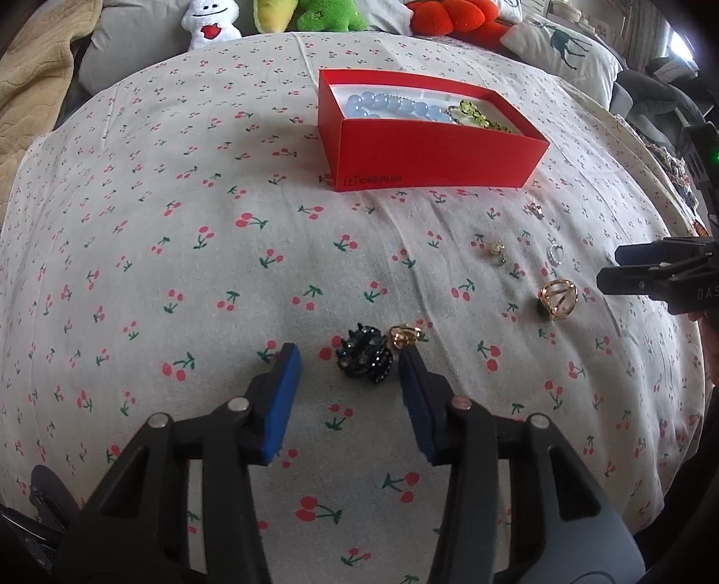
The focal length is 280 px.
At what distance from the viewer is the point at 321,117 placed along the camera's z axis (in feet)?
0.634

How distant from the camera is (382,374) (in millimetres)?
114

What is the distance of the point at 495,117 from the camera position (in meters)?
0.197

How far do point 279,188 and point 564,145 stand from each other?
0.395 metres

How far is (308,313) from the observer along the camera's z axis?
0.129 m

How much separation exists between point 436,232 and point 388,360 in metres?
0.090

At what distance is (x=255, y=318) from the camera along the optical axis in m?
0.125

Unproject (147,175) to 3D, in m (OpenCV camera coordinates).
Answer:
(-0.171, -0.092, 0.178)

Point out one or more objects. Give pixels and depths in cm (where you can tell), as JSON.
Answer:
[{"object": "deer-print pillow", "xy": [561, 49]}, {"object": "black sparkly ring", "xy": [365, 353]}, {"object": "blue bead bracelet", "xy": [396, 107]}, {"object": "gold openwork ring", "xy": [557, 298]}, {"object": "silver hoop", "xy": [555, 253]}, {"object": "red box", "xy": [431, 155], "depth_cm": 16.3}]

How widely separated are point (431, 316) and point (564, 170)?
280 mm

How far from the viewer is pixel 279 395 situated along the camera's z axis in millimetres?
83

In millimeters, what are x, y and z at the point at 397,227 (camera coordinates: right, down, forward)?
(29, -33, 161)

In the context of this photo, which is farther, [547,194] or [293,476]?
[547,194]

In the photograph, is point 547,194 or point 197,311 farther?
point 547,194

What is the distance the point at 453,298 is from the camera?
14.1 cm

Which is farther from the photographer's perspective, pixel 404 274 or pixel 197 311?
pixel 404 274

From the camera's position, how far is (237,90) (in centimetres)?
25.4

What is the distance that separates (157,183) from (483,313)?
0.811ft
